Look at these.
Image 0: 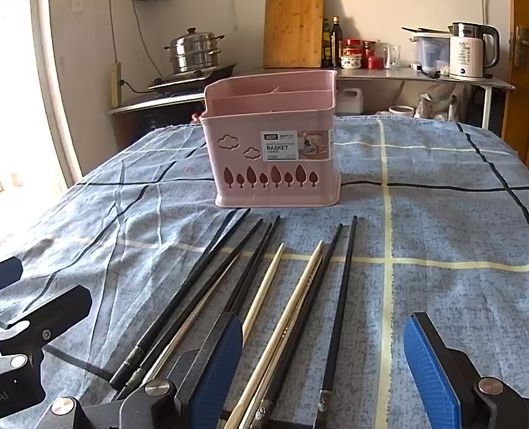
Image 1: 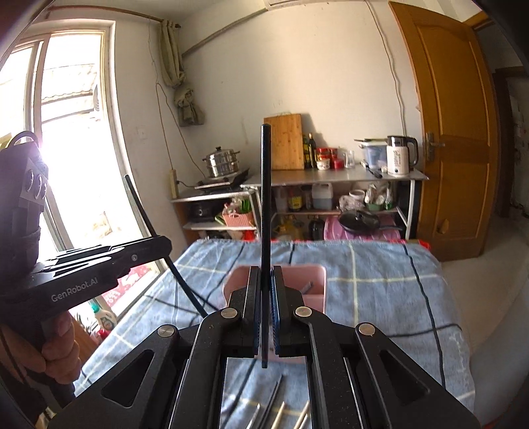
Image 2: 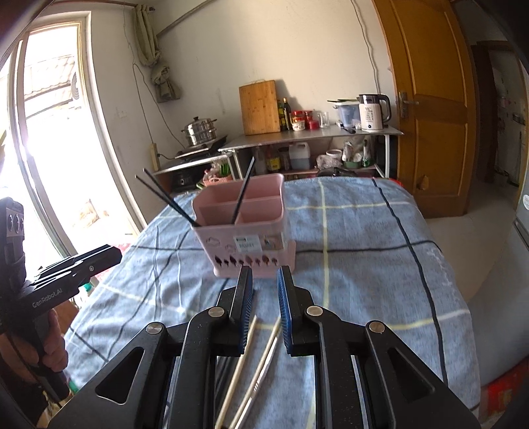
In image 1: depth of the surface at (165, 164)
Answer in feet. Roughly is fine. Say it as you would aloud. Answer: Five feet.
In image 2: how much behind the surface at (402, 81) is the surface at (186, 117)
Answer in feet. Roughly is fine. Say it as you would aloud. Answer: Three feet.
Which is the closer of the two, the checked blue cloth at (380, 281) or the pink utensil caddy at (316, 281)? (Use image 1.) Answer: The pink utensil caddy.
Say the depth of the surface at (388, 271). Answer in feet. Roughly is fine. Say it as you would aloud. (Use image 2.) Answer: One foot.
